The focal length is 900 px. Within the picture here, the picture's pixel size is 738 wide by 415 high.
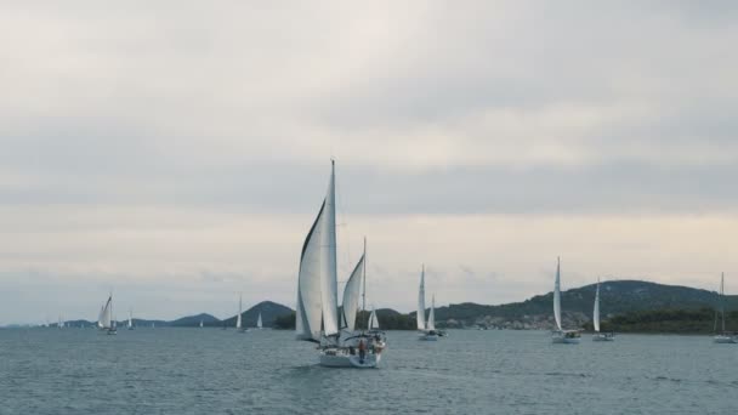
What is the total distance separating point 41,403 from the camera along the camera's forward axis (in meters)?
62.2

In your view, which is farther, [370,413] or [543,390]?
[543,390]

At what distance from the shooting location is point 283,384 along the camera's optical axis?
3002 inches

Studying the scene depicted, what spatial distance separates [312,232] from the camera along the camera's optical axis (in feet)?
254

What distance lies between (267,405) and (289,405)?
58.6 inches

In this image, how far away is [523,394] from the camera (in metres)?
70.5

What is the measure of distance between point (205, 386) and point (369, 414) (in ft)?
72.3

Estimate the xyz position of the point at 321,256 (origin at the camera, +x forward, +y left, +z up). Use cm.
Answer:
(7819, 417, -428)

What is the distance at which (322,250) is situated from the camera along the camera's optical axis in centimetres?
7806

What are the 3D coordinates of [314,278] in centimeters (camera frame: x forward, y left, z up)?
(7856, 472, -621)

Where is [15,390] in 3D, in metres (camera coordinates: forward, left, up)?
(71.25, 28.05, -14.48)

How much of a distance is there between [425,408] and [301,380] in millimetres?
19469

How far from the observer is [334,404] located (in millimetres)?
62062

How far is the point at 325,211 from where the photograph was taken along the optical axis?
7844 centimetres

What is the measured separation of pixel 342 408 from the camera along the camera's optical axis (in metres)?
60.6

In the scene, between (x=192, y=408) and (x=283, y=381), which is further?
(x=283, y=381)

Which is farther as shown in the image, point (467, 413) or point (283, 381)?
point (283, 381)

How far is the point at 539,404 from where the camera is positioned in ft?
211

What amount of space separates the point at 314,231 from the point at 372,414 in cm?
2325

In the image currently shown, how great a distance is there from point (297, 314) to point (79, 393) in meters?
19.6

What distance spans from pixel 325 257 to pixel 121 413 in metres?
25.8
